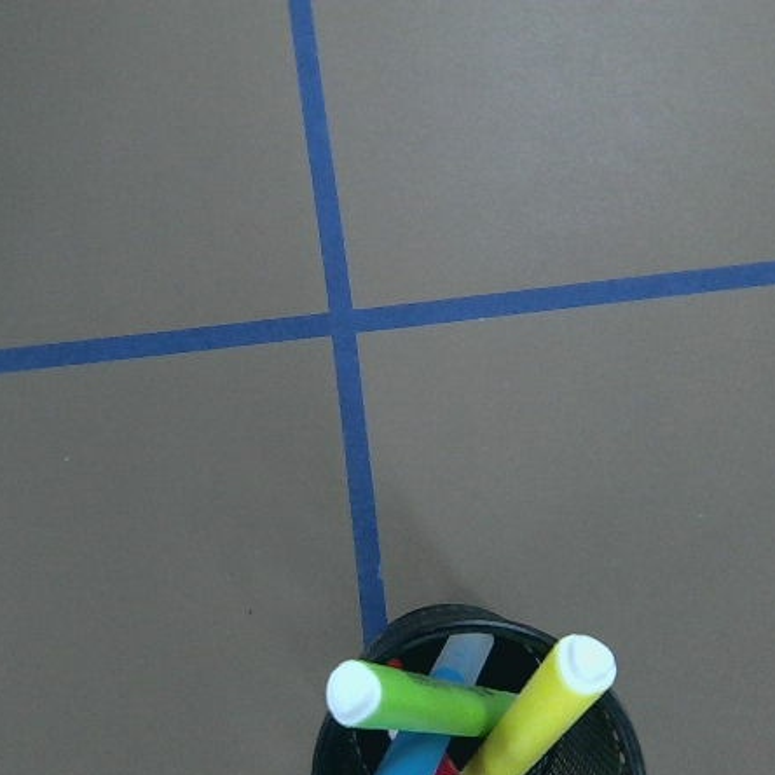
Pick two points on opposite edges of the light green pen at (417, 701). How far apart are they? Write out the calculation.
Actual size ≈ 1.4 cm
Edge pixels: (412, 729), (423, 676)
Apparent size = √((423 - 412)² + (729 - 676)²) = 54 px
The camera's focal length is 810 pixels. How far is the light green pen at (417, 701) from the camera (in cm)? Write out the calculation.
Distance = focal length · actual size / apparent size = 810 · 1.4 / 54 = 21.0 cm
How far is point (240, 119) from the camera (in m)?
0.351
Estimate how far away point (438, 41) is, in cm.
35.4
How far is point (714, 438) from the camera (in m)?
0.327
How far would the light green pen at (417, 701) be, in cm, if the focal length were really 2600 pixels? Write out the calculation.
Distance = focal length · actual size / apparent size = 2600 · 1.4 / 54 = 67.4 cm
